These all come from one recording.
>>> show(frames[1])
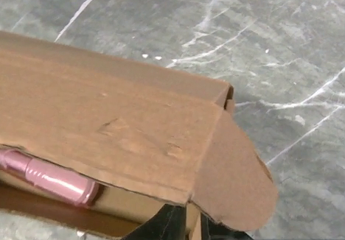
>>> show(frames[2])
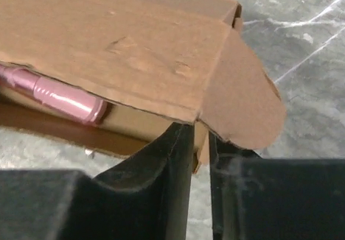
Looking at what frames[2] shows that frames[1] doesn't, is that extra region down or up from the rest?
down
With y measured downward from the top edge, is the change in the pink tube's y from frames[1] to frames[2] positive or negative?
negative
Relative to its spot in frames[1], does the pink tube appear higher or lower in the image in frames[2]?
higher
